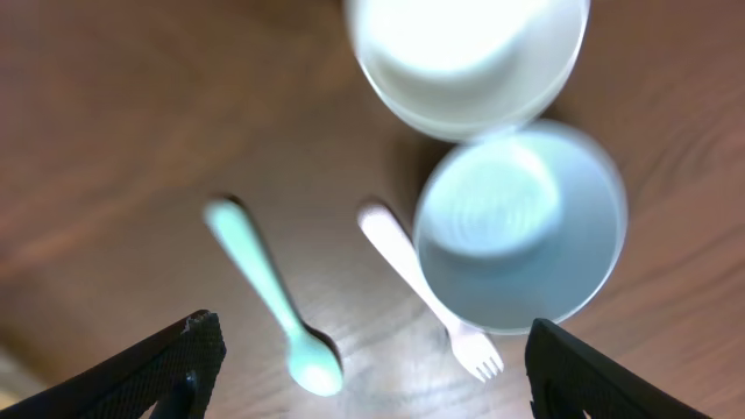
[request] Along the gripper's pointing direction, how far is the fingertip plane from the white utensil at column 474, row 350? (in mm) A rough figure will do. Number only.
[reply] 136
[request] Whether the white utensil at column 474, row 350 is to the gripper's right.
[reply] Yep.
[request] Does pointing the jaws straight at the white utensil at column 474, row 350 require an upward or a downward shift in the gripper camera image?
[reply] down
